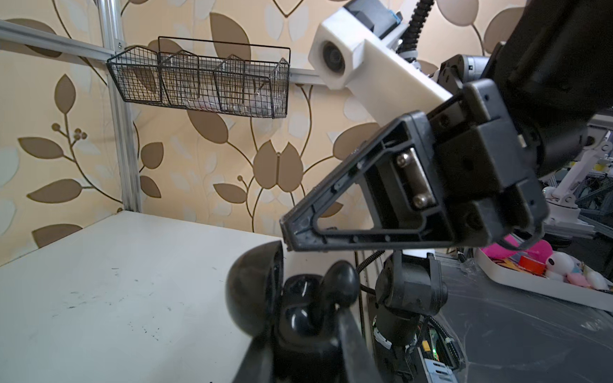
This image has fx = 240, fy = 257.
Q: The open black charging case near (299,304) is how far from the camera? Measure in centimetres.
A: 7.9 cm.
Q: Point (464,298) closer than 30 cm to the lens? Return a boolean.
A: False
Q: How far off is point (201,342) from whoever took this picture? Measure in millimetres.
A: 366 mm.
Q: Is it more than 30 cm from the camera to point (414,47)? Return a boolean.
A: False
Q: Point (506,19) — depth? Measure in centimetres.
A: 50.7 cm.
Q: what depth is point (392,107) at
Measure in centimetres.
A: 14.4 cm.
